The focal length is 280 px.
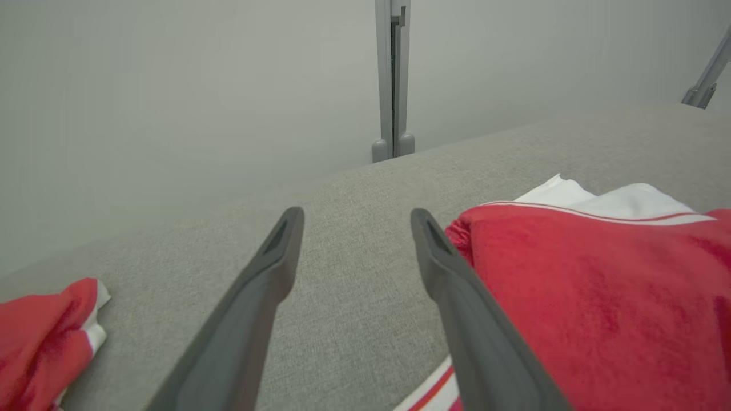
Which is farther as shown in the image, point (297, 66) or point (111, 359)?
point (297, 66)

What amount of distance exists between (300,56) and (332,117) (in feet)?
0.433

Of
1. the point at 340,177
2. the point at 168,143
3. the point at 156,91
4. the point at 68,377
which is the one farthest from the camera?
the point at 168,143

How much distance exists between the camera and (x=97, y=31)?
1.298 ft

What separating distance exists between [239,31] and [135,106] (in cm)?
22.4

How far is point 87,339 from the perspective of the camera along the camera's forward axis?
0.614 ft

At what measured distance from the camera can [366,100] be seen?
0.593m

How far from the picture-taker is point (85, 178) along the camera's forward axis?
1.679 ft

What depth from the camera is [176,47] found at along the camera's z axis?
44.0 centimetres

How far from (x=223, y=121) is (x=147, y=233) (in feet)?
0.950

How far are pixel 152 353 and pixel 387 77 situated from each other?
0.566 metres

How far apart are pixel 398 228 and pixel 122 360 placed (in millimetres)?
233

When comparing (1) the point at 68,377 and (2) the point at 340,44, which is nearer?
(1) the point at 68,377

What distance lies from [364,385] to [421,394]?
0.035m

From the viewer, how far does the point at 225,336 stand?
2.31 inches

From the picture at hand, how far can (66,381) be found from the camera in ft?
0.525

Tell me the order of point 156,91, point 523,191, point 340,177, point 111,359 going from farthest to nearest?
point 156,91 > point 340,177 > point 523,191 > point 111,359

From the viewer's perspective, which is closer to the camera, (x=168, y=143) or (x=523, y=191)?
(x=523, y=191)

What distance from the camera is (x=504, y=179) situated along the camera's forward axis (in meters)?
0.303

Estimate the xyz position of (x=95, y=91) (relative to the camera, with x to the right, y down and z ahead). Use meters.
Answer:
(-0.446, -0.177, 0.438)

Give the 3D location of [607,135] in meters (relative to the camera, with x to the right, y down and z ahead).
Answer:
(0.328, -0.086, 0.369)

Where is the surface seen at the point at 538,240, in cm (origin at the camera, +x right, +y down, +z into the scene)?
(11.3, 2.7, 18.2)

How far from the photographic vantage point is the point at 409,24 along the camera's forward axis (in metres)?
0.528
